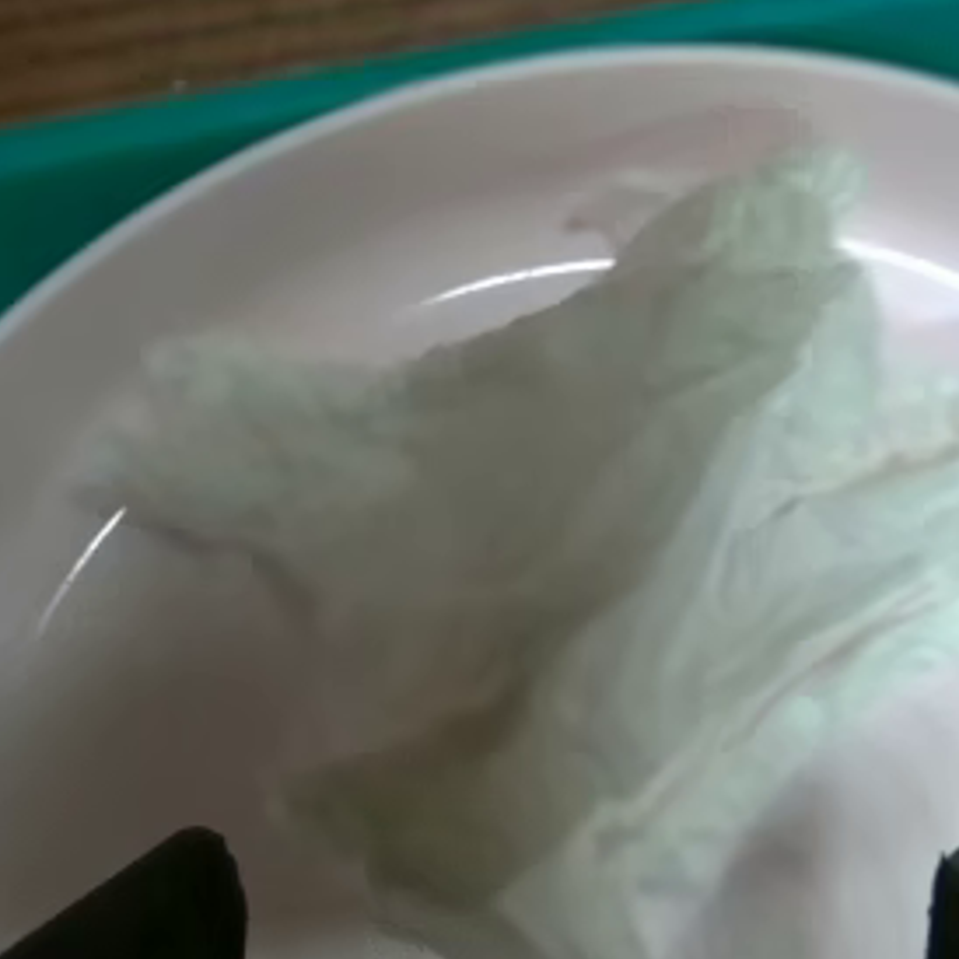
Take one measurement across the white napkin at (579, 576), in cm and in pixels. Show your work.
Real span ≈ 8.1 cm
Edges: (285, 811), (881, 336)
Apparent span = √((881 - 285)² + (811 - 336)²) = 762 px
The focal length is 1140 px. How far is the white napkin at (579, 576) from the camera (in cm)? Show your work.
Distance = focal length · real span / apparent span = 1140 · 8.1 / 762 = 12.1 cm
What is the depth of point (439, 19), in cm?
13.2
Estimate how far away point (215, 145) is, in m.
0.112
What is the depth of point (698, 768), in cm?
12.2
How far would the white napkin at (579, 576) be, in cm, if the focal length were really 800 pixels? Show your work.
Distance = focal length · real span / apparent span = 800 · 8.1 / 762 = 8.5 cm
